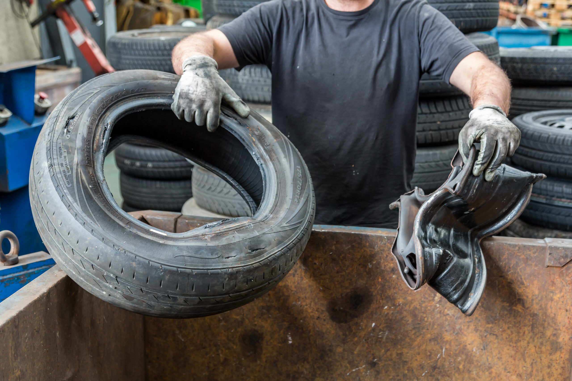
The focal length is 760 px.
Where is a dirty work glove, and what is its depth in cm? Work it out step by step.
Location: (203, 93)
Opposite edges: (182, 63), (219, 116)
Apparent size = √((219 − 182)² + (116 − 63)²) = 65 px
Actual size ≈ 15.3 cm
Distance from the camera = focal length × actual size ÷ apparent size = 760 × 15.3 ÷ 65 = 178.9 cm
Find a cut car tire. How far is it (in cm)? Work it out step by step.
Location: (155, 250)
Opposite edges: (34, 152), (299, 250)
Apparent size = √((299 − 34)² + (250 − 152)²) = 283 px
Actual size ≈ 59.0 cm
Distance from the camera = focal length × actual size ÷ apparent size = 760 × 59.0 ÷ 283 = 158.4 cm
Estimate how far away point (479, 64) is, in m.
1.945
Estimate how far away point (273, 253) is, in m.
1.602
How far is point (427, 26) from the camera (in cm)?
202.7
